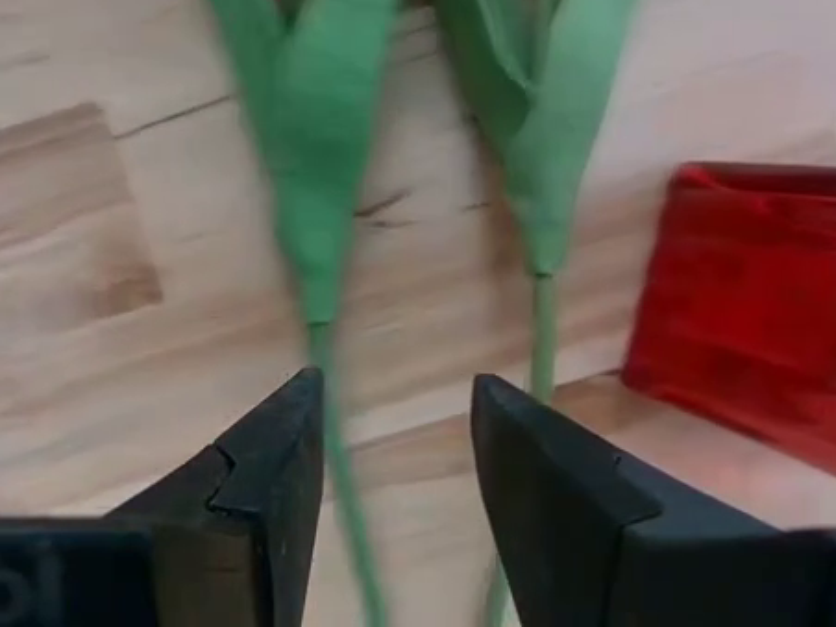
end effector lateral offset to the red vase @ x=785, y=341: 2.7 in right
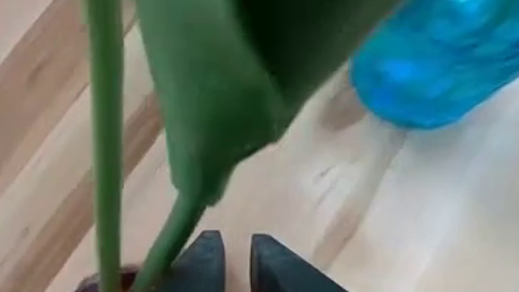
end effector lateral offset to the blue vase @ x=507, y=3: 3.4 in right
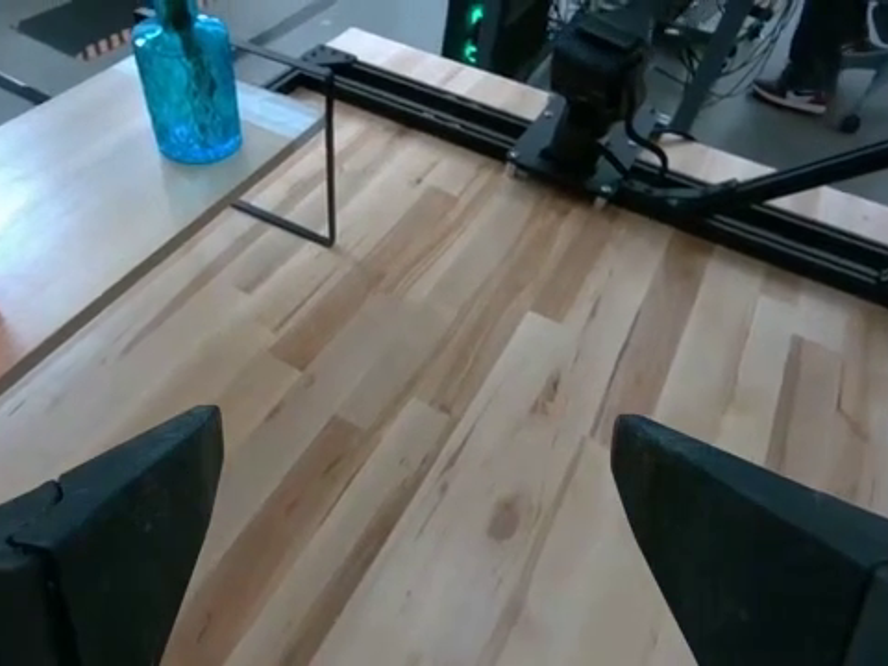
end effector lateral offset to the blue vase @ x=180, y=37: 5.3 in left
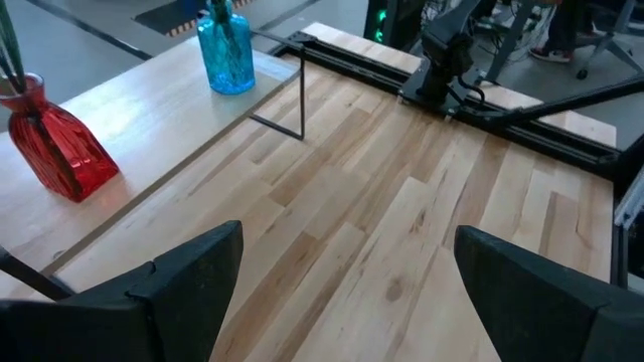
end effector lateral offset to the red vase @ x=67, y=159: 9.6 in left
